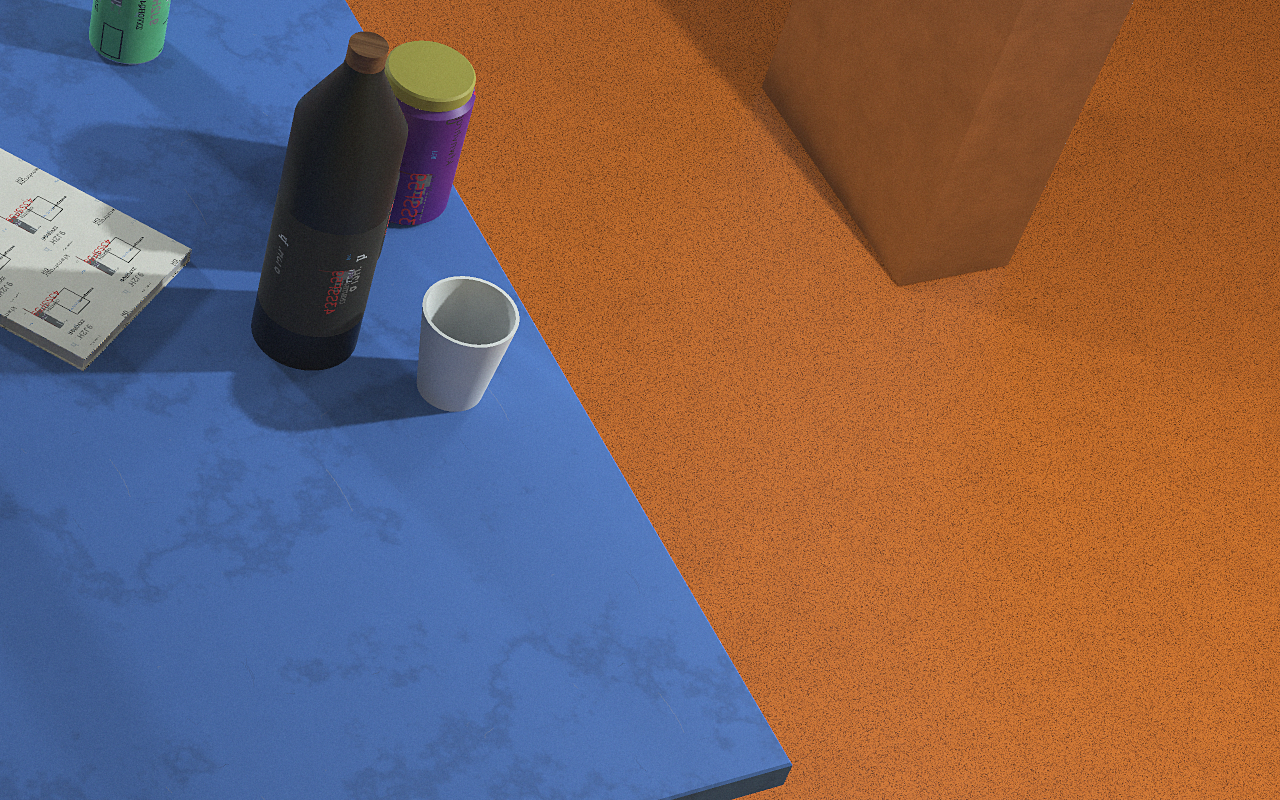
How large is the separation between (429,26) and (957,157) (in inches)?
30.18

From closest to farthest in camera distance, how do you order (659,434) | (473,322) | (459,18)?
(473,322) → (659,434) → (459,18)

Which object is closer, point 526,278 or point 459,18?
point 526,278

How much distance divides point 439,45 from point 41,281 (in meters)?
0.389

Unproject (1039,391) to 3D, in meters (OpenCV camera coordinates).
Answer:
(0.511, -0.011, 3.511)

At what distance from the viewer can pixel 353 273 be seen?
7.091 ft

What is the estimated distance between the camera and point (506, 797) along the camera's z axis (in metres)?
1.993

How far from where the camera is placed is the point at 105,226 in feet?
7.433

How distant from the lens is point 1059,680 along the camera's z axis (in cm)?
318.4

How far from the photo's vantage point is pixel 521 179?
139.53 inches

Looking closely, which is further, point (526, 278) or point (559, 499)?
point (526, 278)

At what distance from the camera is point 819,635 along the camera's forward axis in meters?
3.141

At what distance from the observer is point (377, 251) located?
2.173 metres

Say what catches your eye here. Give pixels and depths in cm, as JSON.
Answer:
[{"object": "cup", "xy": [462, 340], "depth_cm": 225.8}, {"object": "bottle", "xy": [331, 212], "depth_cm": 210.4}]

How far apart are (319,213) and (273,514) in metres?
0.235

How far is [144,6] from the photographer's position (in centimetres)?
237.7

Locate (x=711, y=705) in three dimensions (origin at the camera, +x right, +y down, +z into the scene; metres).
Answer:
(0.055, 0.234, 2.098)

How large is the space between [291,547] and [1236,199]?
213.8cm
